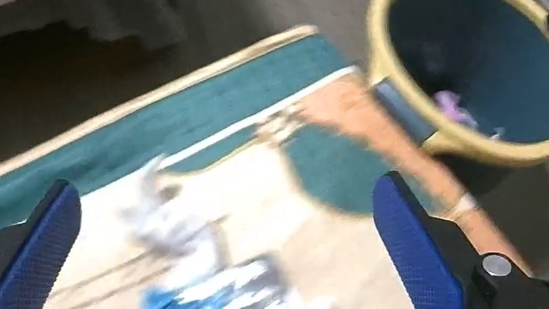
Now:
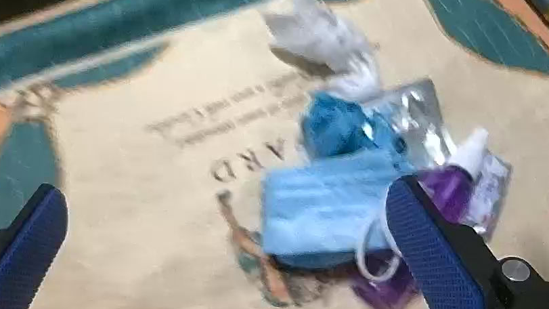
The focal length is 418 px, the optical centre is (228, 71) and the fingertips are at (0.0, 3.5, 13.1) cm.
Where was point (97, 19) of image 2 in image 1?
out of view
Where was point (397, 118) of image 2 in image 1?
[230, 299]
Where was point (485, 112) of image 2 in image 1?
[337, 273]
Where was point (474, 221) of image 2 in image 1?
out of view
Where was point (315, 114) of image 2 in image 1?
[144, 308]
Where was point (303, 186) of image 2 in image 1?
out of view
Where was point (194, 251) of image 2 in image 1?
out of view
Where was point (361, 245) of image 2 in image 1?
out of view
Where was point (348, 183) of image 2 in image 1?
out of view
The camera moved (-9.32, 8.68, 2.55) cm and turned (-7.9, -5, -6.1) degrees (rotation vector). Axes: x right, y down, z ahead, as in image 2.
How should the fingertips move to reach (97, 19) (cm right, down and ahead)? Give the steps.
Same point in image 1: out of view, so can't triangulate
Depth by eye ≈ 29.4 cm
Right of the camera ≈ -9.6 cm
Down from the camera ≈ -3.8 cm
From the fingertips = (right, down, depth) − fingertips = (-9.6, -3.8, 29.4) − (0.0, 3.5, 13.1) = (-9.6, -7.3, 16.3) cm
Between the fingers? no
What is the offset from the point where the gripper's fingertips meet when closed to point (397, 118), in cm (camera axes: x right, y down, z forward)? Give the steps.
Same point in image 1: (230, 299)
Lens distortion: too large to triangulate
Depth by eye ≈ 24.4 cm
Right of the camera ≈ 10.5 cm
Down from the camera ≈ 2.9 cm
From the fingertips = (right, down, depth) − fingertips = (10.5, 2.9, 24.4) − (0.0, 3.5, 13.1) = (10.5, -0.6, 11.3) cm
Between the fingers? no
